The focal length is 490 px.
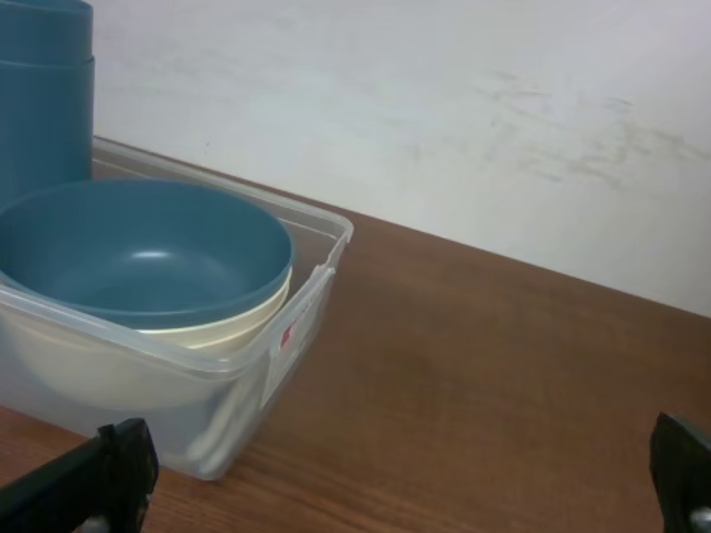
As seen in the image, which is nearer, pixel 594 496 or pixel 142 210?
pixel 594 496

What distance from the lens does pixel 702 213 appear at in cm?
55.4

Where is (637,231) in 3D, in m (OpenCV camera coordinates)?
(0.351, -0.044, 0.581)

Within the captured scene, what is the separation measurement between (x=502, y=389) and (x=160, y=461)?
0.820ft

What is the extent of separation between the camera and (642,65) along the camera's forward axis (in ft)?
1.655

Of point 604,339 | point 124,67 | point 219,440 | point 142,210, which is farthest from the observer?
point 124,67

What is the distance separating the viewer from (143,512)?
0.313 ft

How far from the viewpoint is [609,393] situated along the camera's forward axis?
0.403 meters

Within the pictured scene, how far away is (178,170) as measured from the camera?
1.285 feet

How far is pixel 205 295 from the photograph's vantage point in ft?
1.213

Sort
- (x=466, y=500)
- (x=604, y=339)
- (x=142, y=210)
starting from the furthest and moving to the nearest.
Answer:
(x=604, y=339) → (x=142, y=210) → (x=466, y=500)

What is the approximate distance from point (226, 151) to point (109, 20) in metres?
0.206

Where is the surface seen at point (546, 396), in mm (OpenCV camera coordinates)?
(155, 106, 387)

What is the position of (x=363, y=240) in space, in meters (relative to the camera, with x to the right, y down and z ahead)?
(0.011, -0.030, 0.568)

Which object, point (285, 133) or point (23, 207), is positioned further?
point (285, 133)

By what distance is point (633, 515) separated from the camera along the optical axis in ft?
0.981

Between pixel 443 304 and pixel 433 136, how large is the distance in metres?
0.227

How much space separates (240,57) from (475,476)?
1.760 ft

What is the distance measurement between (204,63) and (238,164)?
129mm

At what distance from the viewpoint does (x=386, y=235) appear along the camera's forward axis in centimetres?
59.2

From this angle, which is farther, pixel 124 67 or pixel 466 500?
pixel 124 67

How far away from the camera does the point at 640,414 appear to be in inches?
15.26

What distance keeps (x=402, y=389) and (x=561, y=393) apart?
5.43 inches
